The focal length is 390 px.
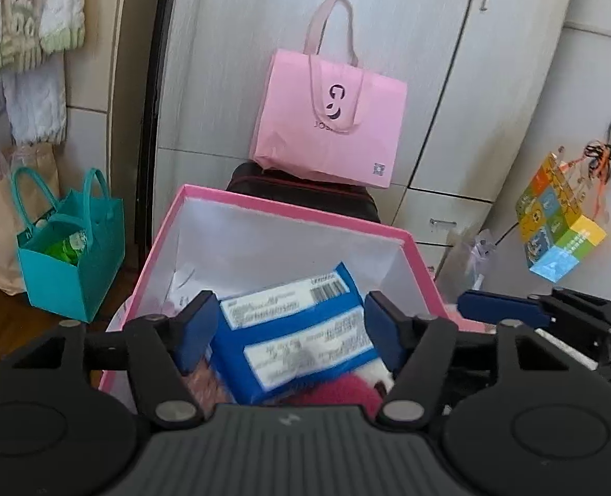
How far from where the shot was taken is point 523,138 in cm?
105.0

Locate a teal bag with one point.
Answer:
[70,252]

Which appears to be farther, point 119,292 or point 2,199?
point 119,292

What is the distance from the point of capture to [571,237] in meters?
0.72

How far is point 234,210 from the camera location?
1.043ft

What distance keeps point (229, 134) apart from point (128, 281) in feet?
1.83

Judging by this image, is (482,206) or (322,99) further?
(482,206)

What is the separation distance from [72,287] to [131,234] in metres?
0.41

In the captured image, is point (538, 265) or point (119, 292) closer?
point (538, 265)

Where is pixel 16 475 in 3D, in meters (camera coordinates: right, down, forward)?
(-0.042, 0.036, 0.039)

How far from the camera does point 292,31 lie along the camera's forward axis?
0.79 metres

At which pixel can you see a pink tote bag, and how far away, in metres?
(330, 117), 0.810 metres

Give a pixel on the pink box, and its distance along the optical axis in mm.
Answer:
(283, 208), 321 mm

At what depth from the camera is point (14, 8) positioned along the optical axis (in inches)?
19.96

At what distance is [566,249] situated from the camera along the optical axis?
0.75 metres

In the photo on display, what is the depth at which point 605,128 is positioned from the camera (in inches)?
28.75

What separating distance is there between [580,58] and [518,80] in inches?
8.66

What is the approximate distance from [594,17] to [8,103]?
1639mm

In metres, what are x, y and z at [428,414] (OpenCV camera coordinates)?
(0.022, 0.031, 0.063)

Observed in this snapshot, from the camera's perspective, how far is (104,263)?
33.86 inches
